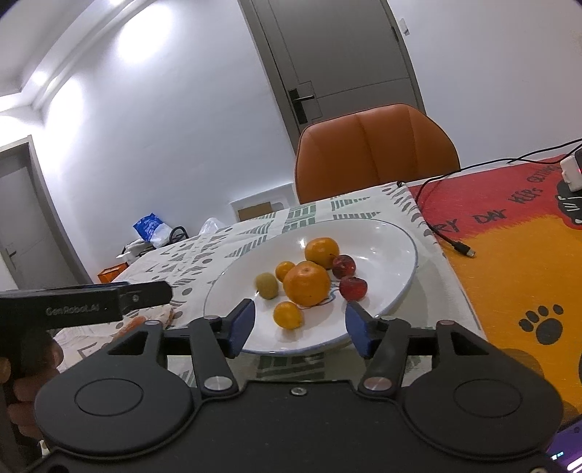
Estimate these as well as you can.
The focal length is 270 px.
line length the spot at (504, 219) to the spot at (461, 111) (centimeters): 105
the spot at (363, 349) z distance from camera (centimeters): 9
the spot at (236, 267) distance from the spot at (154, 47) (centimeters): 206
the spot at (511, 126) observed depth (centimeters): 65
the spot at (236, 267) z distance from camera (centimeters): 31
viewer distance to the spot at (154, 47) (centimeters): 140
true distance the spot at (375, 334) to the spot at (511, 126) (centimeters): 99
